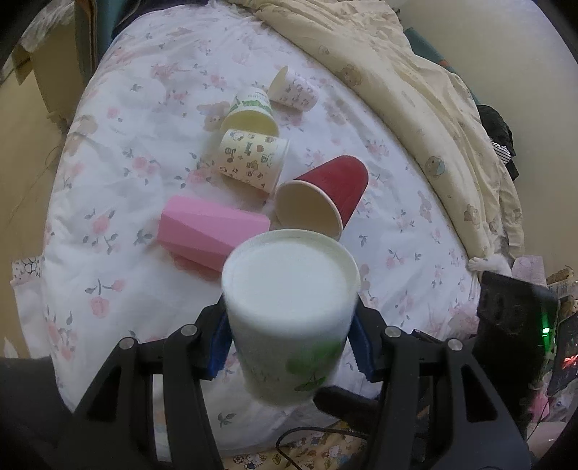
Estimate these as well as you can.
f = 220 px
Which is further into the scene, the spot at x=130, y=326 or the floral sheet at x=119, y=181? The farther one is the floral sheet at x=119, y=181.
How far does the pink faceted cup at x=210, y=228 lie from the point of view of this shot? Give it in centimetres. Maybe 17.8 centimetres.
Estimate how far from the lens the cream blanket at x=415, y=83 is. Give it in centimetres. I'd estimate 52.2 centimetres.
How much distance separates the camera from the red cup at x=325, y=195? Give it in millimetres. The red cup at x=325, y=195 sits about 207 millimetres away.
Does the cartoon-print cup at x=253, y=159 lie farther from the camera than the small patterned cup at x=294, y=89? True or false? false
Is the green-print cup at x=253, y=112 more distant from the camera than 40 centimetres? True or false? false
